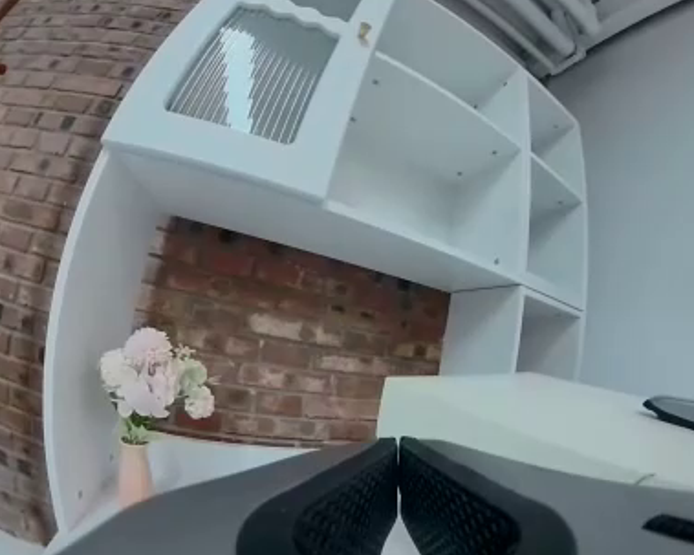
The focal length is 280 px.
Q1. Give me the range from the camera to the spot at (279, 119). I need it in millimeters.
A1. 361

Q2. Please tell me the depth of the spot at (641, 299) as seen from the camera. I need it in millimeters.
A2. 629

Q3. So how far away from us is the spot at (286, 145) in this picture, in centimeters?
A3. 35.5

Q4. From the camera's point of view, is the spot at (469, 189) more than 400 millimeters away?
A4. yes

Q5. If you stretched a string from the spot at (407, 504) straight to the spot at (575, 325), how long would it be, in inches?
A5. 29.5

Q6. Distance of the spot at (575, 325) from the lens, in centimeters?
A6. 56.8

